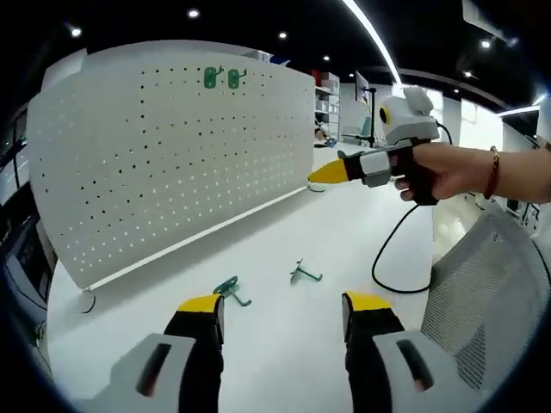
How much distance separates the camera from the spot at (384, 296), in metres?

0.218 metres

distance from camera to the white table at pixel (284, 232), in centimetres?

37.4 centimetres

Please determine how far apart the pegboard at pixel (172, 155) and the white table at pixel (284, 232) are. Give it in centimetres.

26.3 centimetres

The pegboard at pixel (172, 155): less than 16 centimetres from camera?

nope

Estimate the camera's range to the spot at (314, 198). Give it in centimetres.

52.8 centimetres

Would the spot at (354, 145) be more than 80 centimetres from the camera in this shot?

yep

